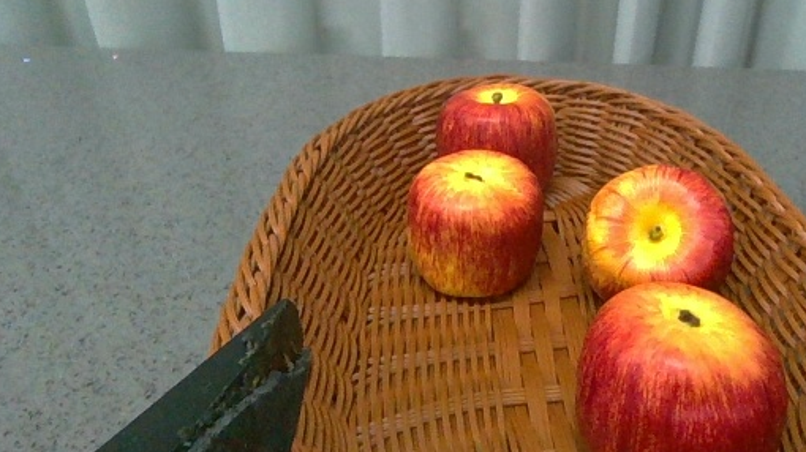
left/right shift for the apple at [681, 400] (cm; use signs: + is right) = 5
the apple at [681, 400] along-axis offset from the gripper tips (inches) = 2
